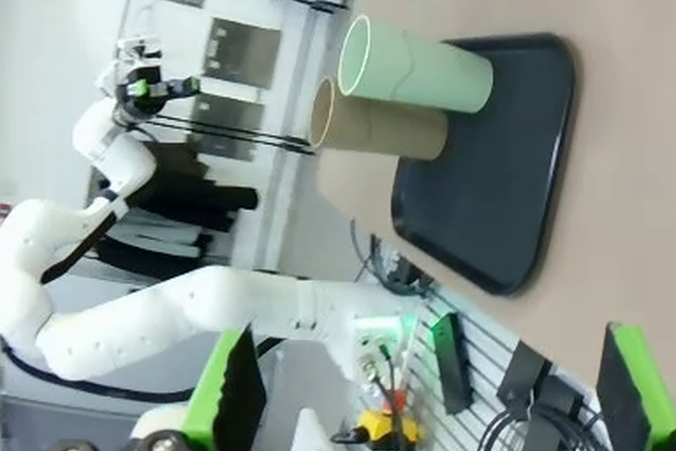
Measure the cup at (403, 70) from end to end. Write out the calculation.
Actual size ≈ 17.3 cm
Edges: (341, 50), (486, 99)
Size in the image = √((486 - 341)² + (99 - 50)²) = 153 px
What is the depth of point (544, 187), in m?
0.571
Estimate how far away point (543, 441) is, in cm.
70.8
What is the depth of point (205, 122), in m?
4.425
